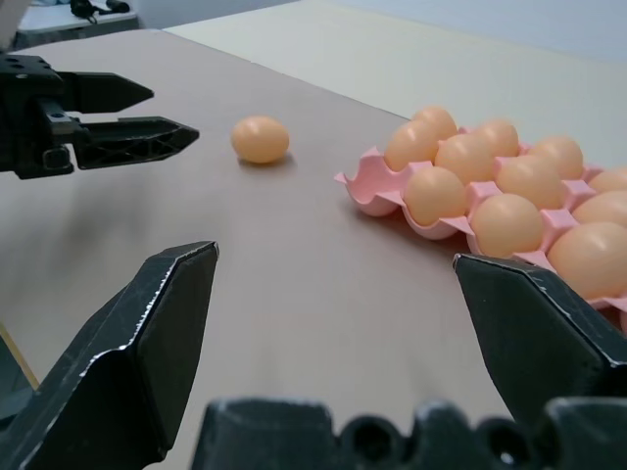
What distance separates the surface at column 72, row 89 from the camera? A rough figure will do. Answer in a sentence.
Relative to the camera, the surface at column 72, row 89 sits at a depth of 26 cm.
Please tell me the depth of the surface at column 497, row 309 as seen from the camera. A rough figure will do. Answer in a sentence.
The z-distance from the camera to the surface at column 497, row 309 is 8 cm.
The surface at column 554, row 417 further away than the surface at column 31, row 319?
No.
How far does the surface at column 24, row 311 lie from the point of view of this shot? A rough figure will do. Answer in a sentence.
In camera coordinates, the surface at column 24, row 311 has a depth of 23 cm.
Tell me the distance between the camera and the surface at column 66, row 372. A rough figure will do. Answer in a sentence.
The camera sees the surface at column 66, row 372 at a depth of 5 cm.
